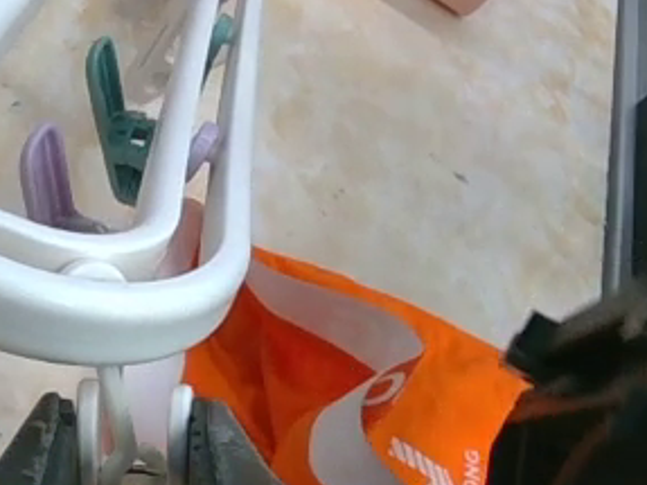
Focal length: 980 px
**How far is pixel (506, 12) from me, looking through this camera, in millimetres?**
Estimated at 579 millimetres.

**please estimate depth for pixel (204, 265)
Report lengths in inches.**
Maybe 5.7 inches.

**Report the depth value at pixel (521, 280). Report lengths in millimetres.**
About 458 millimetres.

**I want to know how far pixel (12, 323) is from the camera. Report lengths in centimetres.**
11.9 centimetres.

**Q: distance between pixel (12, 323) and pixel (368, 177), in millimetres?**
They're about 326 millimetres apart.

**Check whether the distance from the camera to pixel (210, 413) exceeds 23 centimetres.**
no

